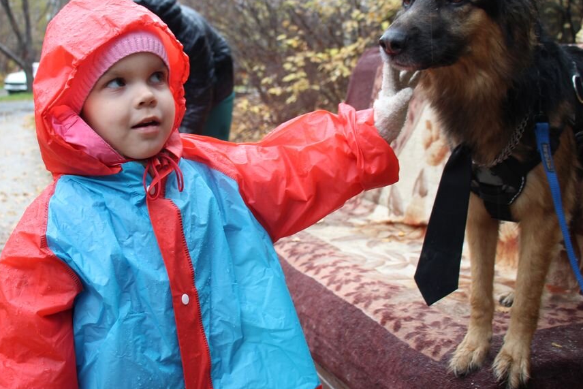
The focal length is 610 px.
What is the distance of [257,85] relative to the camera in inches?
385

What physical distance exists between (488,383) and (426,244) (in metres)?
0.60

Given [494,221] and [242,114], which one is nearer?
[494,221]

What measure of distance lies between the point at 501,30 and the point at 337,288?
56.6 inches

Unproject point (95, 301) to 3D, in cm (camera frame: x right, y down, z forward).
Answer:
(-52, 28, 159)

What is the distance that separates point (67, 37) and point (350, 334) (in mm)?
1806

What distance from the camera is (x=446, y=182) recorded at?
2.59 metres

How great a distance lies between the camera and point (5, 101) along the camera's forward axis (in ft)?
73.2

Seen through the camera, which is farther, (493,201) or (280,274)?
(493,201)

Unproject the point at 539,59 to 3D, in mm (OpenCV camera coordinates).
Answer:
(1001, -548, 2521)

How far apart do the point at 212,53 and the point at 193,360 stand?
353 cm

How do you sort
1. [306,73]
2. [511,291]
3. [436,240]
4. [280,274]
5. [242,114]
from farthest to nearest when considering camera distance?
[242,114], [306,73], [511,291], [436,240], [280,274]

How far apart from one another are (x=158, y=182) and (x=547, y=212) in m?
1.63

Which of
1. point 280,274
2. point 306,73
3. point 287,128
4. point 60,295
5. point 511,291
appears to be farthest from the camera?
point 306,73

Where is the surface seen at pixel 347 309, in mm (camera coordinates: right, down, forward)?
(260, 537, 2910)

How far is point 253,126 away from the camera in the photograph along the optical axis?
10412 millimetres

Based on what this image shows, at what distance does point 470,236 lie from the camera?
2.77 m

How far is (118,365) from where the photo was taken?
1.55 metres

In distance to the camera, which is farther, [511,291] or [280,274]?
[511,291]

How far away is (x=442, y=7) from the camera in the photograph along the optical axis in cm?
244

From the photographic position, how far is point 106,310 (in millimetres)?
1577

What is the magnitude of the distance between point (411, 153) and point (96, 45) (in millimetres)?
3286

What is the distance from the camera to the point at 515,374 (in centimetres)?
235
